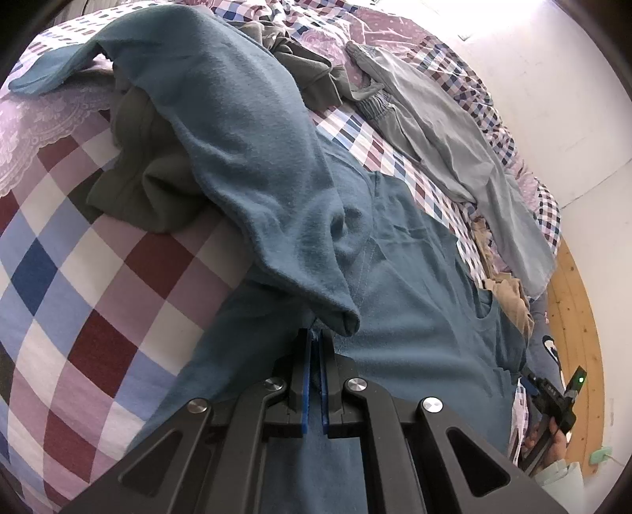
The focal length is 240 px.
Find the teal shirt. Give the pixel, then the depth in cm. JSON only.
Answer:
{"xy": [414, 276], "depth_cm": 23.3}

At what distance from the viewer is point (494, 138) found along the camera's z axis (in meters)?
0.570

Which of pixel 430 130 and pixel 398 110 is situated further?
pixel 430 130

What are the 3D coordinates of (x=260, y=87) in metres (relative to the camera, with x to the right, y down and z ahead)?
(-0.021, -0.077, 0.077)

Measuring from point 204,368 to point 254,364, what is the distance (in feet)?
0.069

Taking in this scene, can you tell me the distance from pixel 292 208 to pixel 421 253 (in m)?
0.213

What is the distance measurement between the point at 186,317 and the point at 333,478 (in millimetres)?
112

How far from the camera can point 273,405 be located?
71 mm

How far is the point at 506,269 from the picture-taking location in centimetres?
61.7

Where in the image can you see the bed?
(98,276)

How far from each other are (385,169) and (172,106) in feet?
0.988

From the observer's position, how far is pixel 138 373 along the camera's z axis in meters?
0.071

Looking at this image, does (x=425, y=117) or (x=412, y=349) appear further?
(x=425, y=117)

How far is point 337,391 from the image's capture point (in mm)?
75

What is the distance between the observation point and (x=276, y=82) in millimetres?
86

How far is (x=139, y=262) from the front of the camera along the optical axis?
0.274 ft

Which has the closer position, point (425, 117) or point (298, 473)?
point (298, 473)

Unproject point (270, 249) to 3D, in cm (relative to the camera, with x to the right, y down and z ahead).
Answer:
(-1.4, -0.9, 8.3)

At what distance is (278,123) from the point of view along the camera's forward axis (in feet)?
0.279
